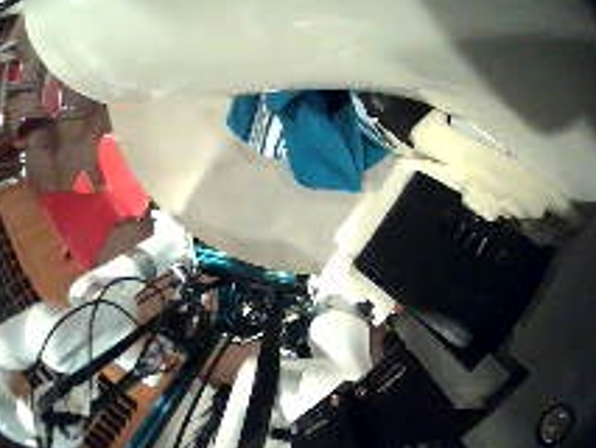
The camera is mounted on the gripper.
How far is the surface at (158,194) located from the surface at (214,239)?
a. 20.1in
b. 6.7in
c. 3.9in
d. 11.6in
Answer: b
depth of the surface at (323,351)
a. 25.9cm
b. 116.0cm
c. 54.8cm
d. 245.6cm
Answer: a
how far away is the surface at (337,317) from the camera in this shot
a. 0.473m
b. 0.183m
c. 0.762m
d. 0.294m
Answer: d
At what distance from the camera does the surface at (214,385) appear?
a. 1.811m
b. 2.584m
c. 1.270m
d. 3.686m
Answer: b
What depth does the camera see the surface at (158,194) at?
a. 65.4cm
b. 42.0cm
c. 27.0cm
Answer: b
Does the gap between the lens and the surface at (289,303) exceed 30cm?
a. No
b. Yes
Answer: b
